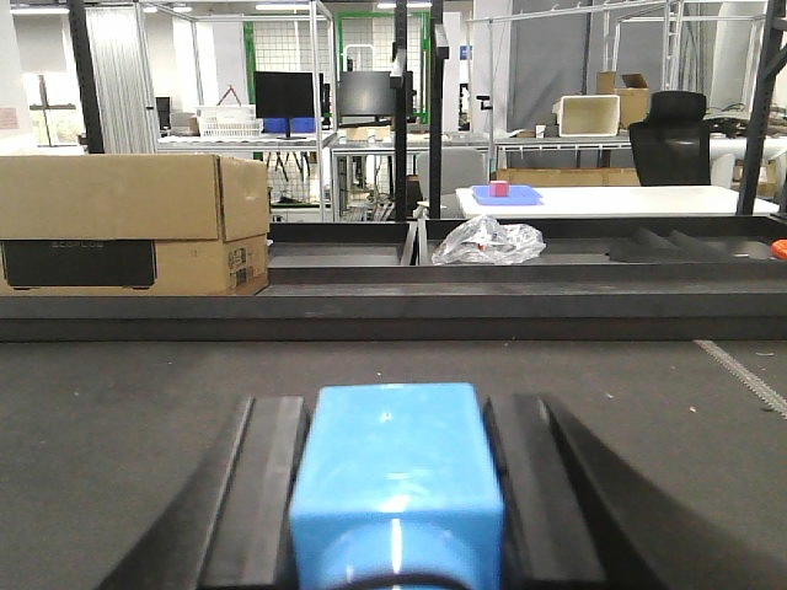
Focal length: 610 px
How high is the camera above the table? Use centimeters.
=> Approx. 39.0cm.
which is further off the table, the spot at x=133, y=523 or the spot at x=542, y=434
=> The spot at x=542, y=434.
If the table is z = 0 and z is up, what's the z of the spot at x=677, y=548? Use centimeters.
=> Approx. 33.8cm.
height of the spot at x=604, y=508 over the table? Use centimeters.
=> Approx. 33.7cm.
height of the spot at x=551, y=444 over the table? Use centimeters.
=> Approx. 33.6cm.
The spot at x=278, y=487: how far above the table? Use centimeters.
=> Approx. 33.5cm.
